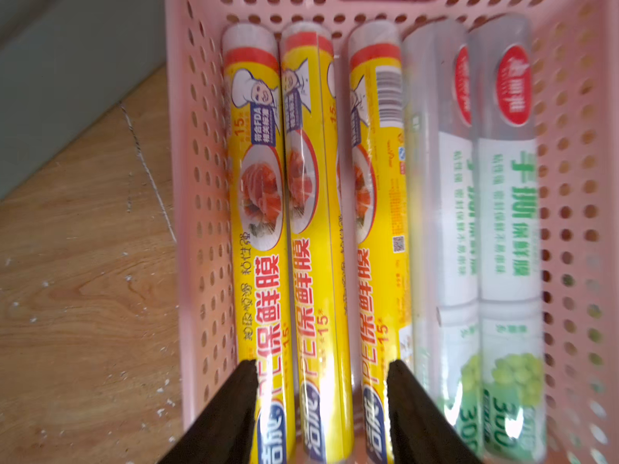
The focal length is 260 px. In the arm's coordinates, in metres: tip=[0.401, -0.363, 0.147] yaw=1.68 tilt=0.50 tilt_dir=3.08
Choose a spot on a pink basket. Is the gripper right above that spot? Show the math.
Pink basket: at (578, 41)
Spot straight below the gripper: (307, 308)
Gap right in the picture ≈ 0.171 m
Gap up in the picture ≈ 0.160 m
Picture right, in the arm's axes = (cos(yaw), sin(yaw)) = (cos(1.68), sin(1.68)) = (-0.109, 0.994)
Picture up, in the arm's axes = (-sin(yaw), cos(yaw)) = (-0.994, -0.109)
Move = gap right × picture right + gap up × picture up = 0.171 × (-0.109, 0.994) + 0.160 × (-0.994, -0.109) = (-0.178, 0.153) m
Target = tip + move = (0.401, -0.363) + (-0.178, 0.153) = (0.223, -0.210) m
Distance to move = √((-0.178)² + 0.153²) = 0.235 m
Lined up (within 0.02 m)? 0.235 ≥ 0.02, so no
